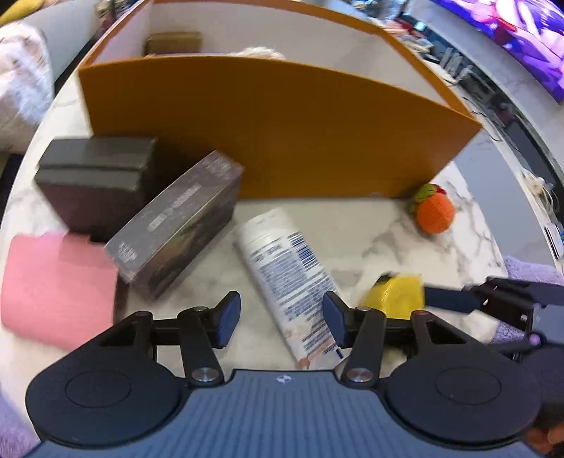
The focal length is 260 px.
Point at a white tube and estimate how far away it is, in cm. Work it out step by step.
Location: (286, 275)
Opposite edges: (267, 305), (328, 274)
Apparent size = √((328 − 267)² + (305 − 274)²) = 68 px
Physical size ≈ 4.4 cm
Depth = focal length × physical size / apparent size = 260 × 4.4 / 68 = 16.8 cm
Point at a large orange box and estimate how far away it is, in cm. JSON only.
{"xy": [282, 134], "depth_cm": 14.8}
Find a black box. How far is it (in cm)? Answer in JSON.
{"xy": [95, 180], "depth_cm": 10.0}
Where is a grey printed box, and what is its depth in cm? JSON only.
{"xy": [180, 229], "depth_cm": 12.0}
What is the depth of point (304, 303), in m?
0.16
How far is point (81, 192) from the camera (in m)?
0.10
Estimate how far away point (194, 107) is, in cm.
11.6
